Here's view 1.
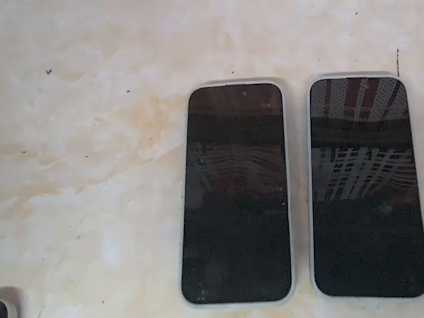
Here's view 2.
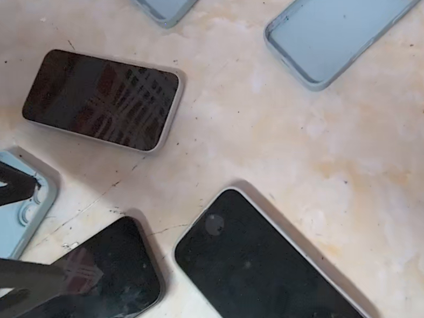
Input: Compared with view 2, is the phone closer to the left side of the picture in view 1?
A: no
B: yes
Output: A
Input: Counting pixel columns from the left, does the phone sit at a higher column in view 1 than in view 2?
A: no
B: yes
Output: B
